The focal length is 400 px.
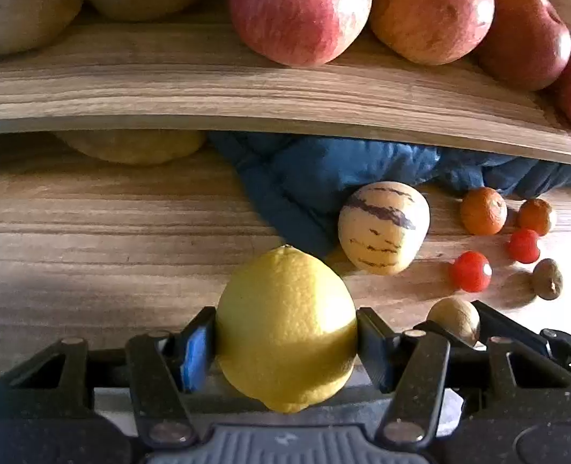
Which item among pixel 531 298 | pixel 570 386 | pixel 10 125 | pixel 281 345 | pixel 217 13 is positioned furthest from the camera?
pixel 531 298

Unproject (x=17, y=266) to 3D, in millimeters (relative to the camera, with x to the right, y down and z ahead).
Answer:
(-144, 19, 178)

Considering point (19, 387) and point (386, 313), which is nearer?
point (19, 387)

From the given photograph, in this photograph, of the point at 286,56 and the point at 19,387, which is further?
the point at 286,56

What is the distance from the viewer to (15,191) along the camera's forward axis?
191mm

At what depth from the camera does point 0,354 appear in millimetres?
160

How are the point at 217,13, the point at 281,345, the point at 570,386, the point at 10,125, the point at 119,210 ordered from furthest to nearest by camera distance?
the point at 119,210 → the point at 217,13 → the point at 10,125 → the point at 281,345 → the point at 570,386

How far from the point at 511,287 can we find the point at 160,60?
251 mm

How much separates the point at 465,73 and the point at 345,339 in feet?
0.564

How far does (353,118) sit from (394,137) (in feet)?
0.086

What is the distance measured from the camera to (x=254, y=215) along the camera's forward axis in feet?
0.715

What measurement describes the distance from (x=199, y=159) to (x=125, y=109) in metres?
0.073

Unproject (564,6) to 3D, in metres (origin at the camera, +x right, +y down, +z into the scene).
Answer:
(0.203, -0.162, 0.201)

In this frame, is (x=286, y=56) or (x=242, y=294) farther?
(x=286, y=56)

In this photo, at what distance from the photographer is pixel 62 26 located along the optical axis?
143mm

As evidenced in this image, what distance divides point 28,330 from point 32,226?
2.25 inches

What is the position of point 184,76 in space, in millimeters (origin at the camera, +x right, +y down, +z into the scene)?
(-45, -68, 161)

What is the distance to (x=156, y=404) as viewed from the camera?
0.225ft

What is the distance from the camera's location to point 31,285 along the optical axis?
17.7cm

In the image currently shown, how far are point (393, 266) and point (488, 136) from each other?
0.088 meters

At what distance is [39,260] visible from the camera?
18.3 centimetres

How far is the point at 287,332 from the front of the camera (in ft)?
0.399

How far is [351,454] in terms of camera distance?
56 mm
